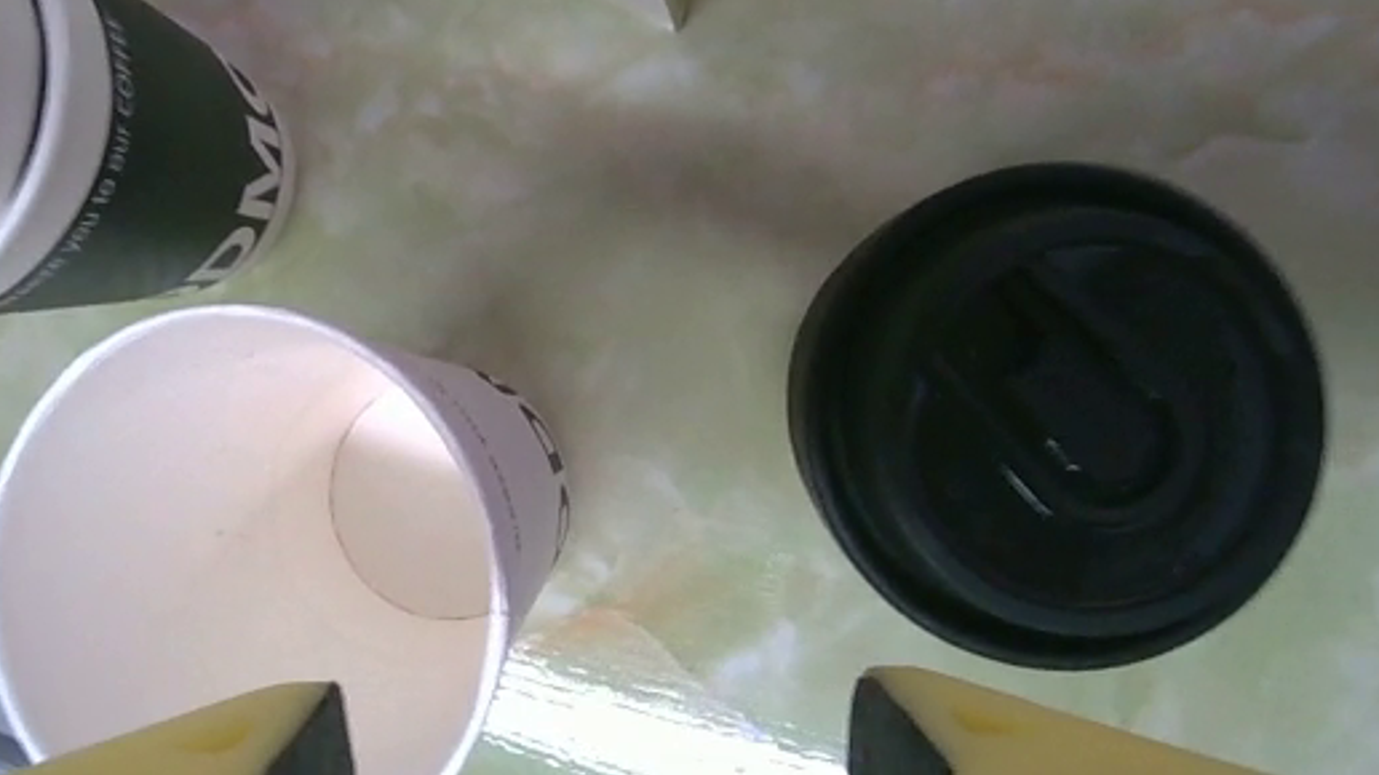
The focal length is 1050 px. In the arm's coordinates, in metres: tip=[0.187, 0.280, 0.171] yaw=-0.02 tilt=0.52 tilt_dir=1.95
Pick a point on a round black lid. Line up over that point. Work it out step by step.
Round black lid: pixel (1059, 410)
Spot straight below the gripper: (744, 495)
Error right in the image: about 0.058 m
Error up in the image: about 0.024 m
Image right, in the arm's axes = (cos(yaw), sin(yaw)) = (cos(-0.02), sin(-0.02)) = (1.000, -0.020)
Image up, in the arm's axes = (-sin(yaw), cos(yaw)) = (0.020, 1.000)
Move = error right * image right + error up * image up = 0.058 * (1.000, -0.020) + 0.024 * (0.020, 1.000) = (0.058, 0.023) m
Goal = tip + move = (0.187, 0.280) + (0.058, 0.023) = (0.245, 0.303) m
Distance to move = sqrt(0.058^2 + 0.023^2) = 0.062 m
Lined up to begin with (within 0.02 m)? 0.062 >= 0.02, so no
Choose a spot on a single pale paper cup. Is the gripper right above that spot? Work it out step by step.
Single pale paper cup: pixel (225, 570)
Spot straight below the gripper: (744, 495)
Error right in the image: about -0.106 m
Error up in the image: about -0.009 m
Image right, in the arm's axes = (cos(yaw), sin(yaw)) = (cos(-0.02), sin(-0.02)) = (1.000, -0.020)
Image up, in the arm's axes = (-sin(yaw), cos(yaw)) = (0.020, 1.000)
Move = error right * image right + error up * image up = -0.106 * (1.000, -0.020) + (-0.009) * (0.020, 1.000) = (-0.106, -0.007) m
Goal = tip + move = (0.187, 0.280) + (-0.106, -0.007) = (0.081, 0.273) m
Distance to move = sqrt((-0.106)^2 + (-0.007)^2) = 0.106 m
Lined up (within 0.02 m)? 0.106 >= 0.02, so no
